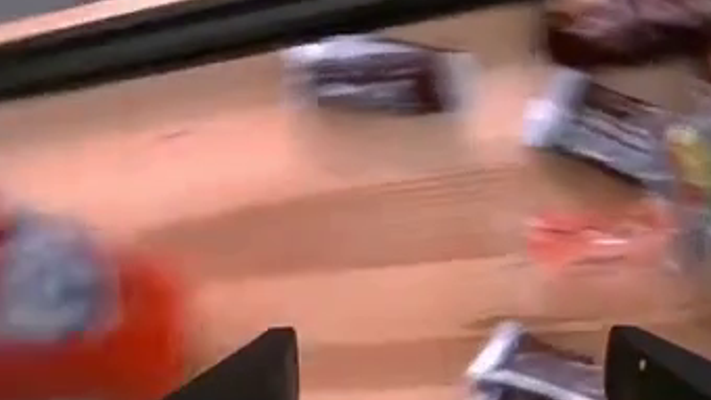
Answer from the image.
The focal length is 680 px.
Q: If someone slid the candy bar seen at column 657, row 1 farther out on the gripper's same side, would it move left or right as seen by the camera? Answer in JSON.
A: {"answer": "right"}
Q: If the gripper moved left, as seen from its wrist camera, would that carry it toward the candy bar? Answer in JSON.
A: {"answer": "no"}
